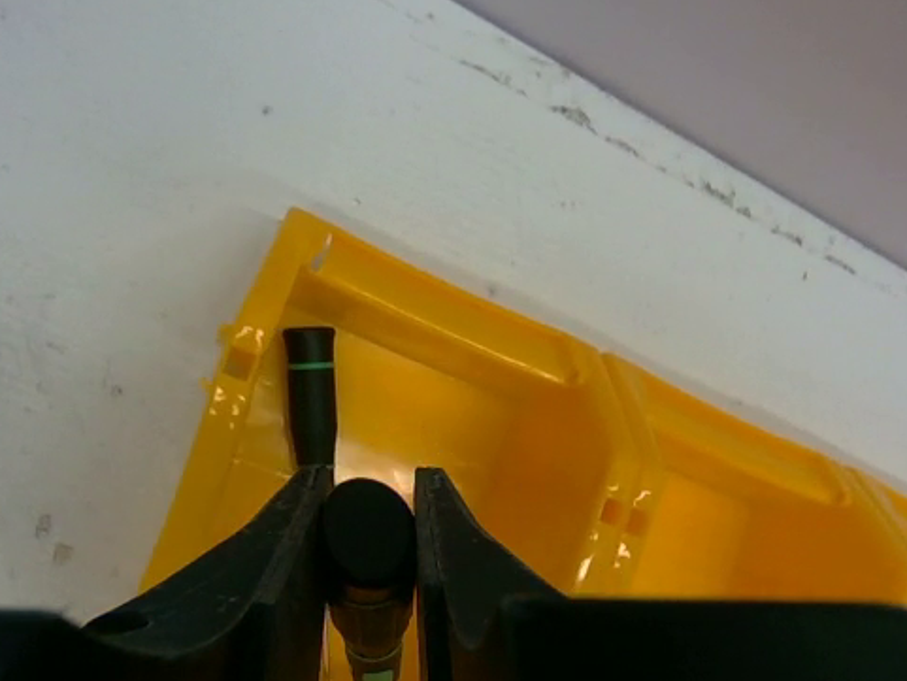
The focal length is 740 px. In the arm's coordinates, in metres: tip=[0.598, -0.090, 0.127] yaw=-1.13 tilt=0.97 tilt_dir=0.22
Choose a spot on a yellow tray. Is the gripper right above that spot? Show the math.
Yellow tray: pixel (626, 487)
Spot straight below the gripper: (370, 483)
Error right in the image ≈ 0.086 m
Error up in the image ≈ -0.005 m
Image right, in the arm's axes = (cos(yaw), sin(yaw)) = (cos(-1.13), sin(-1.13)) = (0.427, -0.904)
Image up, in the arm's axes = (-sin(yaw), cos(yaw)) = (0.904, 0.427)
Move = error right · image right + error up · image up = 0.086 · (0.427, -0.904) + (-0.005) · (0.904, 0.427) = (0.032, -0.080) m
Target = tip + move = (0.598, -0.090) + (0.032, -0.080) = (0.630, -0.170) m
Length of the move = √(0.032² + (-0.080)²) = 0.086 m
Lined up (within 0.02 m)? 0.086 ≥ 0.02, so no
